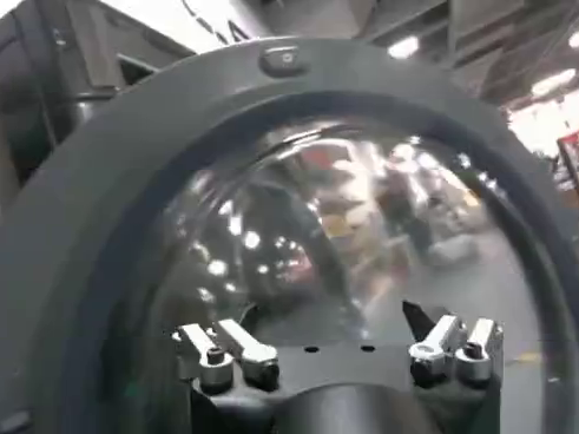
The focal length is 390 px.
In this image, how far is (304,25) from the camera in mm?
4337

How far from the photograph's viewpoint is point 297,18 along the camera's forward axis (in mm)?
4273

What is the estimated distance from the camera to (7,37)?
0.417m

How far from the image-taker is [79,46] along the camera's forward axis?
454mm

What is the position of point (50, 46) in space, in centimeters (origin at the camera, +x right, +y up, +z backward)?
(-26.5, 19.0, -44.7)

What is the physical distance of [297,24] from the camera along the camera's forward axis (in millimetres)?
4288

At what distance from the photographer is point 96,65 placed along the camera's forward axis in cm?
46.4

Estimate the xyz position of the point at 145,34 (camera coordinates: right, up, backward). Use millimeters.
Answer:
(-205, 261, -569)

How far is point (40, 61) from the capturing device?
441mm

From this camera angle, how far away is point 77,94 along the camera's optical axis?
0.434 m

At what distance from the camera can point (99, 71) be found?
0.465 meters
